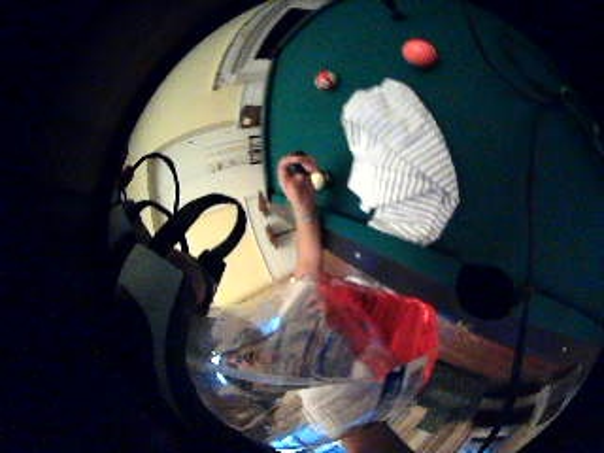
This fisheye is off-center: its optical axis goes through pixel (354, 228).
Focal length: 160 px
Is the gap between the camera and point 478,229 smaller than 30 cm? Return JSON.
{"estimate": true}
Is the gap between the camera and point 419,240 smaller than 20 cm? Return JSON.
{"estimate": false}
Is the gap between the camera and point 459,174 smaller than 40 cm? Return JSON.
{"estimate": true}
